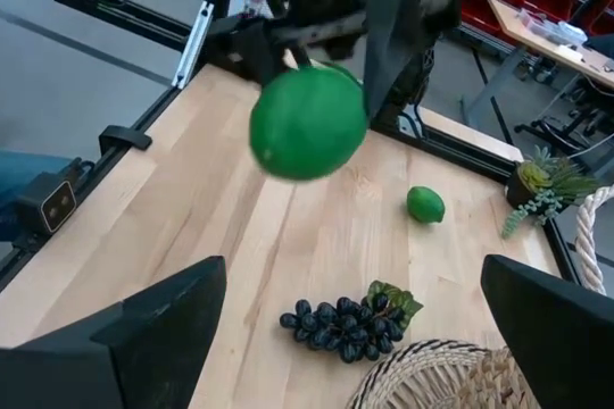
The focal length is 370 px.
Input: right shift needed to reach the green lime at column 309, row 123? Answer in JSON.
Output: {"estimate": false}
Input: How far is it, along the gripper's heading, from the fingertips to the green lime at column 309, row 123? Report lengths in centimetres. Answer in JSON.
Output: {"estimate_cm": 11}
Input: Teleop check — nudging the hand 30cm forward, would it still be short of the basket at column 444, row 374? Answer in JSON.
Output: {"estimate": false}
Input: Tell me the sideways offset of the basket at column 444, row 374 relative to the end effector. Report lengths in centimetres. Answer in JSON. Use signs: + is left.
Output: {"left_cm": -14}
